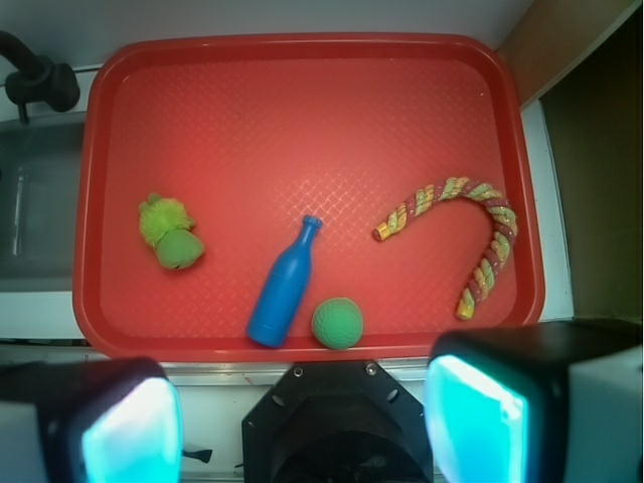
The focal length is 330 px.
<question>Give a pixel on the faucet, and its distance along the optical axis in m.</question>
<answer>(34, 74), 0.272 m</answer>
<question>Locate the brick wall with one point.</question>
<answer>Brick wall not found</answer>
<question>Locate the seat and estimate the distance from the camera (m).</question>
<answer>Not found</answer>
